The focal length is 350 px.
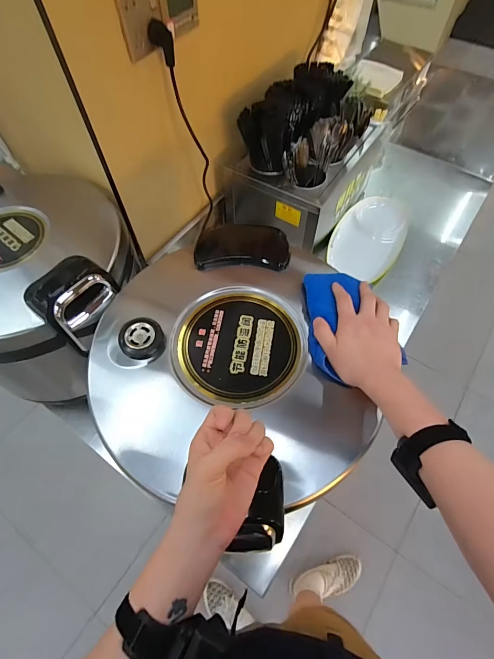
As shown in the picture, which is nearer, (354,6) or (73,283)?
(73,283)

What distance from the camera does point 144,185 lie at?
2.575 ft

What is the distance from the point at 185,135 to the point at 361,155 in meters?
0.49

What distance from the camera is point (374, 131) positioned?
952mm

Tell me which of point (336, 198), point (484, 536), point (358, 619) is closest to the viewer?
point (484, 536)

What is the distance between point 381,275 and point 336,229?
0.636 feet

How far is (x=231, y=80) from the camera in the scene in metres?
0.84

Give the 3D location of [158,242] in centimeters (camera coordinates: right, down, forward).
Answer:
(-23.1, -22.6, 91.1)

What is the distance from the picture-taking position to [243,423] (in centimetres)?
37.6

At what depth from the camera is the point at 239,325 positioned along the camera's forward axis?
52.9 cm

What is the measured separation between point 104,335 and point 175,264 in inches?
6.87

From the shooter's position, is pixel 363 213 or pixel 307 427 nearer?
pixel 307 427

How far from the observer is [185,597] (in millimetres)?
325

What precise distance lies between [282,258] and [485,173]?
44.20 inches

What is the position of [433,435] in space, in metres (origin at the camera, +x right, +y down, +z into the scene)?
(0.192, 0.109, 0.361)

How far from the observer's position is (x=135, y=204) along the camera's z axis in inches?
31.14

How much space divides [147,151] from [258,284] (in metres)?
0.38

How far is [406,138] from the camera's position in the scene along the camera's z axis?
1.35 metres

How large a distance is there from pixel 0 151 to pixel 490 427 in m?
2.33

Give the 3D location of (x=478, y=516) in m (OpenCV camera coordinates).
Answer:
(0.198, 0.160, 0.299)

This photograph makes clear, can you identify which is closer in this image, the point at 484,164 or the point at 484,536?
the point at 484,536

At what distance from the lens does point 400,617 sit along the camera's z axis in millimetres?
1320

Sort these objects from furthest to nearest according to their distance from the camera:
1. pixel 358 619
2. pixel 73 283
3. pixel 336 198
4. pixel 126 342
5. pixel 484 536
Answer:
pixel 358 619 → pixel 336 198 → pixel 73 283 → pixel 126 342 → pixel 484 536
